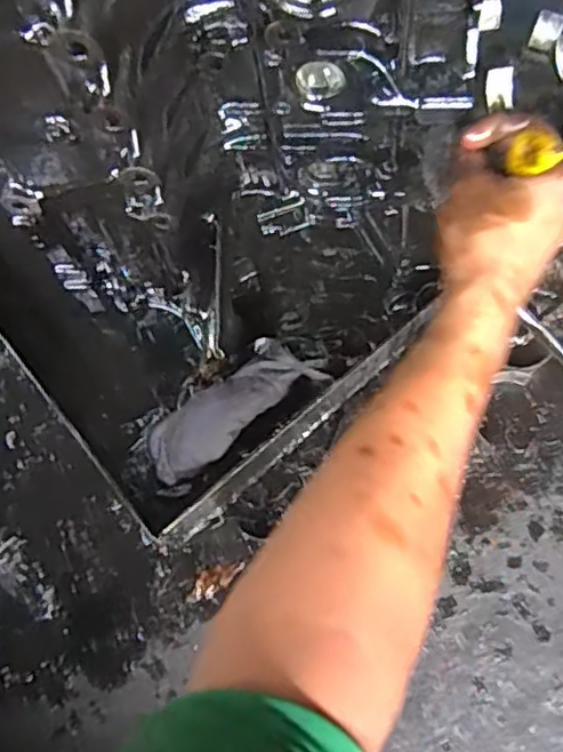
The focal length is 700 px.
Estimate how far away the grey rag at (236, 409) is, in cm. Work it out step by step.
Opposite edges: (155, 472), (311, 361)
True size: about 14.7 cm
Size in pixels = sqrt((311 - 155)^2 + (472 - 361)^2) = 191 px
Distance = focal length * true size / size in pixels = 700 * 14.7 / 191 = 53.9 cm
